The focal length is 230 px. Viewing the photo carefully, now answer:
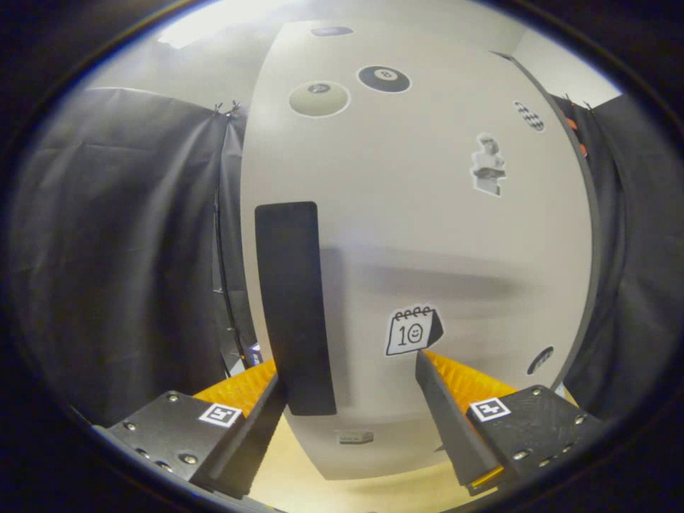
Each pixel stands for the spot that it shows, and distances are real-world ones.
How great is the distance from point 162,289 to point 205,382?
498 mm

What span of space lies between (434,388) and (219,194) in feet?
3.200

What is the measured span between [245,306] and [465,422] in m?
0.905

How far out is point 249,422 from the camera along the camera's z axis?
6.6 centimetres

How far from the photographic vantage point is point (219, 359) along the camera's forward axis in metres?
0.826

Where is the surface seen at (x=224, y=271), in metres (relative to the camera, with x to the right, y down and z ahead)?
(-0.467, 0.062, 0.847)

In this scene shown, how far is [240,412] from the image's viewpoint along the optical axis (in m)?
0.067

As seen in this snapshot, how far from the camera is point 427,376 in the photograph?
114mm

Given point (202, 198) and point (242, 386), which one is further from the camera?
point (202, 198)

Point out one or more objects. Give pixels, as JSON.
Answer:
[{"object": "table", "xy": [293, 485]}, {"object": "handle", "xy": [293, 306]}, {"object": "cabinet door", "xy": [422, 235]}]

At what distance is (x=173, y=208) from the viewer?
68.6cm

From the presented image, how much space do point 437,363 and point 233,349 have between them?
3.245ft

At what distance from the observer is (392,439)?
151mm

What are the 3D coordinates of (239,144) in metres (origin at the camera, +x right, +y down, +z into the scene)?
(-0.420, -0.520, 0.776)

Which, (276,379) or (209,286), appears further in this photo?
(209,286)

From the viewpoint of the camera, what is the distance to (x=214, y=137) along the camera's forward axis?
763 mm

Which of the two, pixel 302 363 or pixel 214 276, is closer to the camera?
pixel 302 363

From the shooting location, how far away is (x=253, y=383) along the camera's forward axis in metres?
0.100
